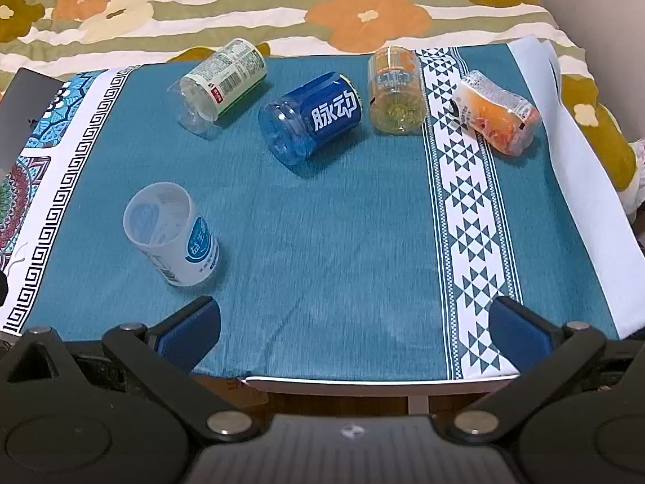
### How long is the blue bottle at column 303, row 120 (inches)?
3.9 inches.

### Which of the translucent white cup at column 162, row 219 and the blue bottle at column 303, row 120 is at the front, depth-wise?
The translucent white cup.

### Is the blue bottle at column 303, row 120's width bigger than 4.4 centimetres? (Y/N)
Y.

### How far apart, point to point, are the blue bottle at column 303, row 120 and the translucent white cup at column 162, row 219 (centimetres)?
15.0 centimetres.

